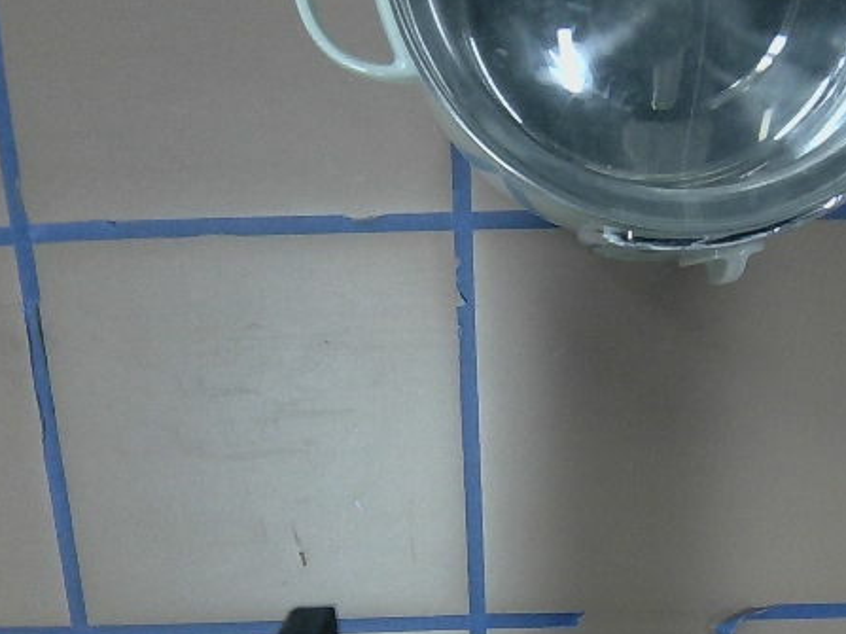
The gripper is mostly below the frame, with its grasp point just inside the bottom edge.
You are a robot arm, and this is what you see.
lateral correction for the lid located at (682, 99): right
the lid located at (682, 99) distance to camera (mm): 422
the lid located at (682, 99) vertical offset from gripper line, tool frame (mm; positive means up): 131
